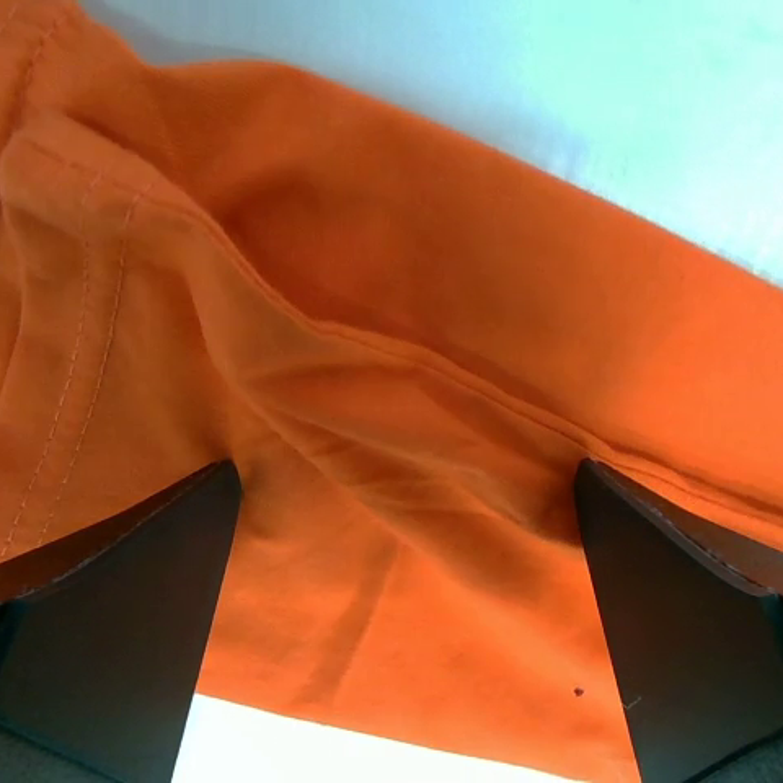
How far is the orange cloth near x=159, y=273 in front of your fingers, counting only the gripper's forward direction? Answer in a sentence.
The axial distance from the jaws to the orange cloth near x=159, y=273 is 0.017 meters.
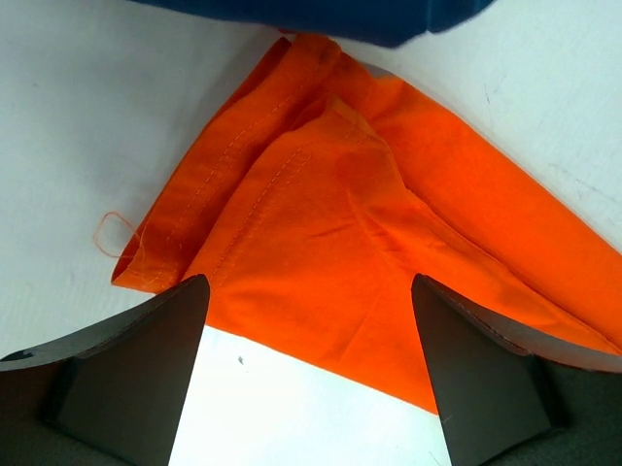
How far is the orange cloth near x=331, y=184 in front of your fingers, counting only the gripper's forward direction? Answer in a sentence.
The axial distance from the jaws to the orange cloth near x=331, y=184 is 0.056 meters.
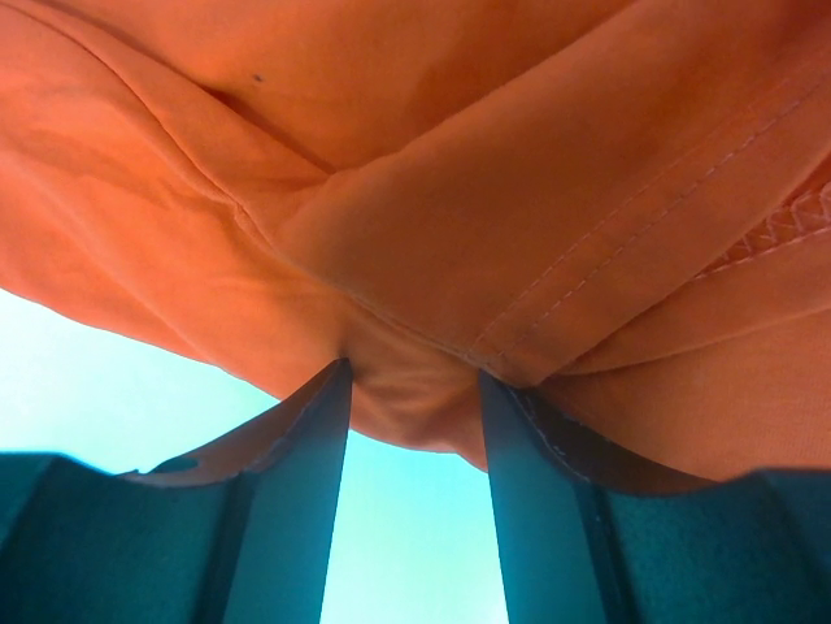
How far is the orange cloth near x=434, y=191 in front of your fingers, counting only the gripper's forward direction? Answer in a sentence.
The axial distance from the jaws to the orange cloth near x=434, y=191 is 0.022 meters.
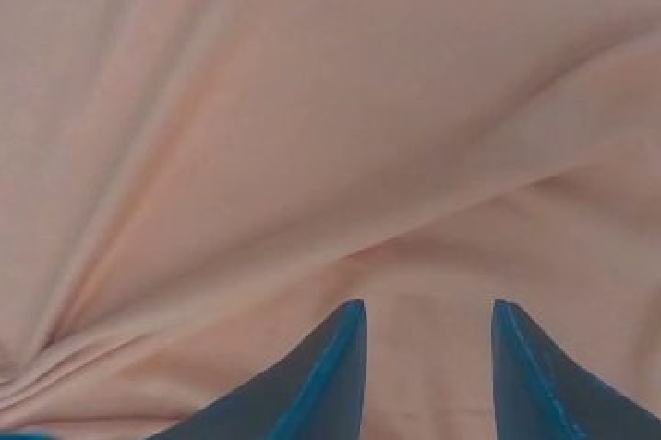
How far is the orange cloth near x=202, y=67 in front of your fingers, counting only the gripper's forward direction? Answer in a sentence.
The axial distance from the jaws to the orange cloth near x=202, y=67 is 0.179 meters.
